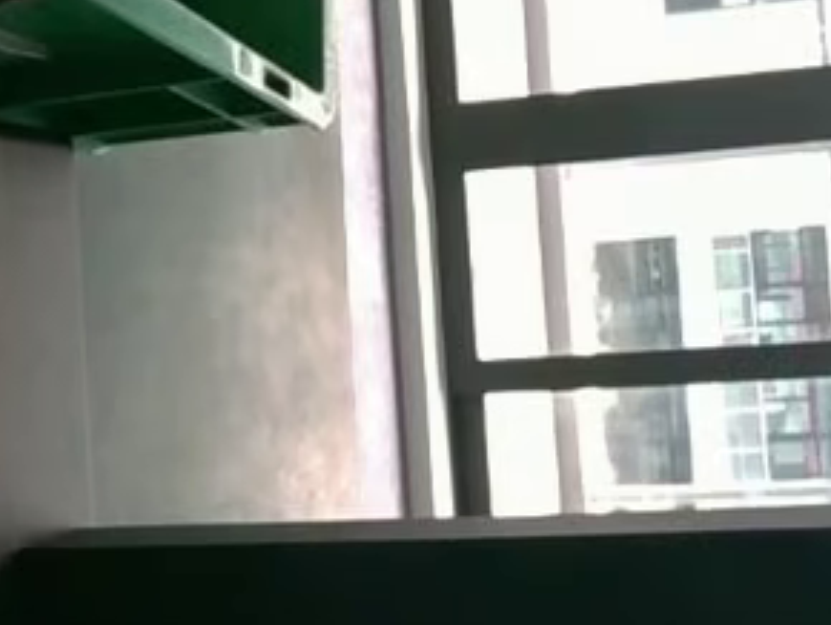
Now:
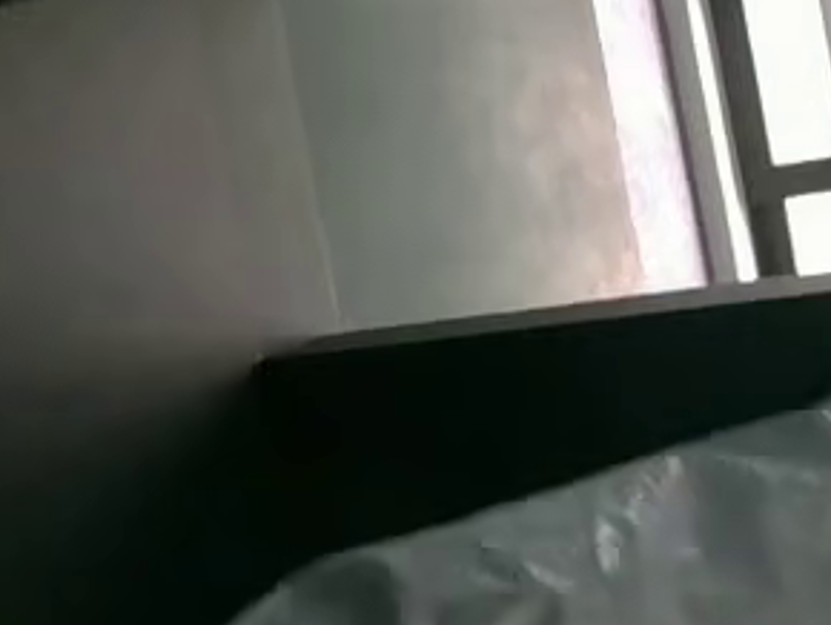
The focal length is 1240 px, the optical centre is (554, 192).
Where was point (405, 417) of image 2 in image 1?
[153, 615]
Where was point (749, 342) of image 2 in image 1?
[455, 574]
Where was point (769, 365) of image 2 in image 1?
[489, 594]
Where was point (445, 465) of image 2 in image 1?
out of view
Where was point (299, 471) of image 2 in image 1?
out of view
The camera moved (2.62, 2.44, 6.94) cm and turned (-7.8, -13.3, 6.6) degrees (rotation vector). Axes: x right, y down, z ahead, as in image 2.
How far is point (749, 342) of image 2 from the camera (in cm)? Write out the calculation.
Same point in image 1: (455, 574)
Lens distortion: small
Without the rotation = (455, 574) rotated by (7.8, 13.3, -6.6) degrees = (777, 391)
Shift in y = 391 - 342 = 49 px
Pixels from centre = 391 - 192 = 199 px
Depth = (focal length · move down - pixels from centre · move ahead) / shift = (1240 · 2.44 - 199 · 6.94) / 49 = (3025.6 - 1381.06) / 49 = 1644.54 / 49 = 33.6 cm
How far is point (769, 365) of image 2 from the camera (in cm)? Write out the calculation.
Same point in image 1: (489, 594)
Lens distortion: small
Without the rotation = (489, 594) rotated by (7.8, 13.3, -6.6) degrees = (813, 408)
Shift in x = 813 - 769 = 44 px
Pixels from centre = 813 - 554 = 259 px
Depth = (focal length · move right - pixels from centre · move ahead) / shift = (1240 · 2.62 - 259 · 6.94) / 44 = (3248.8 - 1797.46) / 44 = 1451.34 / 44 = 33.0 cm
